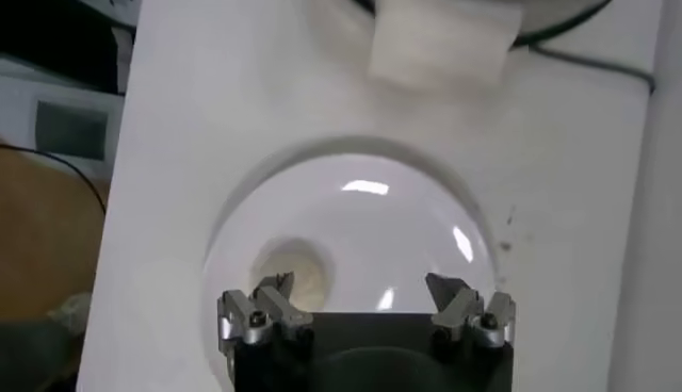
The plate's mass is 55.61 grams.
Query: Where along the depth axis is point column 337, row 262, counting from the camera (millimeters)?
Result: 386 millimetres.
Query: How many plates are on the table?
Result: One plate
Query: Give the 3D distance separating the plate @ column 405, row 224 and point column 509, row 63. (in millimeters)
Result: 227 millimetres.
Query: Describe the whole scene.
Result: A black gripper with two metal-jointed fingers reaches over a shiny white plate on a white table. A pale, round object sits on the left part of the plate, and a blurry white object and dark cables are near the top. Off the table's left side there is a cluttered area with brown and dark patches.
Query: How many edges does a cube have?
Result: Twelve edges
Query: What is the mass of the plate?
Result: The plate's mass is 55.61 grams.
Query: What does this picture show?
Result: It shows a robot gripper's view from above of a white plate with a pale round item on it, resting on a white surface.
